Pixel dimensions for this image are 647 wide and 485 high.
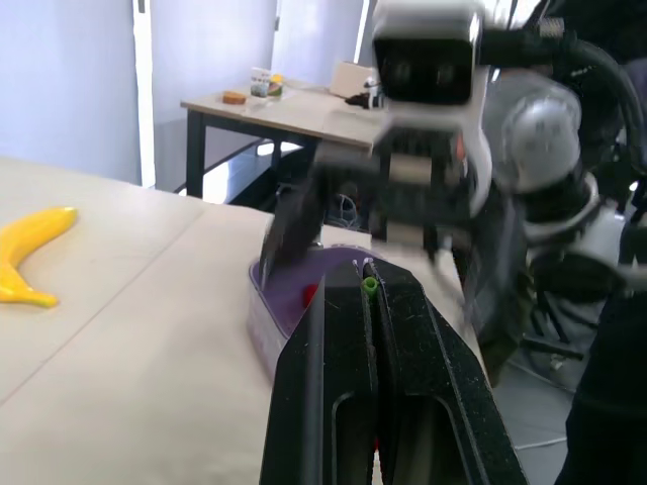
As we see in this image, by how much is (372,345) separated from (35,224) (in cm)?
52.4

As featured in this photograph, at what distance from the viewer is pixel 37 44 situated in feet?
2.66

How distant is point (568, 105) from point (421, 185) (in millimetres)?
136

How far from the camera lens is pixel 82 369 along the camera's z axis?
12.75 inches

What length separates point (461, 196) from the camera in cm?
17.5

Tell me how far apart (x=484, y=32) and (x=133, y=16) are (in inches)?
46.79

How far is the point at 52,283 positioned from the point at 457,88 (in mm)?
431

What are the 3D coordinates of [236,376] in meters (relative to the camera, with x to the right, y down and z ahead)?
(-0.077, 0.116, 0.341)

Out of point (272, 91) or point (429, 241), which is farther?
point (272, 91)

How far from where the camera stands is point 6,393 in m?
0.29

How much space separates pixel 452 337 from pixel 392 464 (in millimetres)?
22

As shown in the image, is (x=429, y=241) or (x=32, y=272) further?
(x=32, y=272)

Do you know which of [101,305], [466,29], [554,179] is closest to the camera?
[466,29]

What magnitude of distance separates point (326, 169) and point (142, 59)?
1160 mm

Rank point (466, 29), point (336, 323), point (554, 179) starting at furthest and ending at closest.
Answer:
point (554, 179) → point (466, 29) → point (336, 323)

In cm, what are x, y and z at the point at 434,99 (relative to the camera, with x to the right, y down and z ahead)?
(4.6, -6.0, 16.8)

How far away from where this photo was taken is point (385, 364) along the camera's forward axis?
0.06 meters

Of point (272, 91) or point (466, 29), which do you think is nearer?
point (466, 29)

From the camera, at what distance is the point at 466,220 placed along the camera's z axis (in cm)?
17.6

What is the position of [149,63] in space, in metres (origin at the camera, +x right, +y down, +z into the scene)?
(-0.505, -0.510, 1.128)

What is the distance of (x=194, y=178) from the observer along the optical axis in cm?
123.4

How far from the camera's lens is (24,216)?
20.05 inches

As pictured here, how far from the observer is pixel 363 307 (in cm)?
7.3
